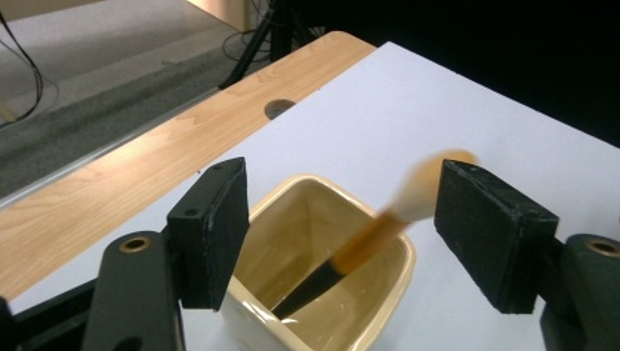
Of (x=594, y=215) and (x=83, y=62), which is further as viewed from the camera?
(x=83, y=62)

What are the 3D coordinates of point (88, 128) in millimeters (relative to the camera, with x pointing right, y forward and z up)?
(-871, 1255, 186)

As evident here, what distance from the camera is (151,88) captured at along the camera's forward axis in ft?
4.73

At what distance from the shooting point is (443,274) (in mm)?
280

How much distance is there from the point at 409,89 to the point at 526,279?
42.0cm

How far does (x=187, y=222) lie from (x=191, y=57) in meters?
1.77

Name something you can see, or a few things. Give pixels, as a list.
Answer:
- brush [367,243]

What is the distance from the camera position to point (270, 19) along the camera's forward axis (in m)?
1.42

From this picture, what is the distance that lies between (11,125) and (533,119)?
1639mm

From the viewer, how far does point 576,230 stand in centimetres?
32.9

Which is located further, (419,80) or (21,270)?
(419,80)

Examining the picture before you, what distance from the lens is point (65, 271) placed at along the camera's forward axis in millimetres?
241

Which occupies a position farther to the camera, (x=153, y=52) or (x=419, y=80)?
(x=153, y=52)

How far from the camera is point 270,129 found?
0.37 metres

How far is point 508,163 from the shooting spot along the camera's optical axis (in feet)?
1.25

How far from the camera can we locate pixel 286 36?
1496mm

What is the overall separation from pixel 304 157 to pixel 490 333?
230mm

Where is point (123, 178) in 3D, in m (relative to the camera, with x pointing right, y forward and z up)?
(-0.189, 0.325, -0.003)
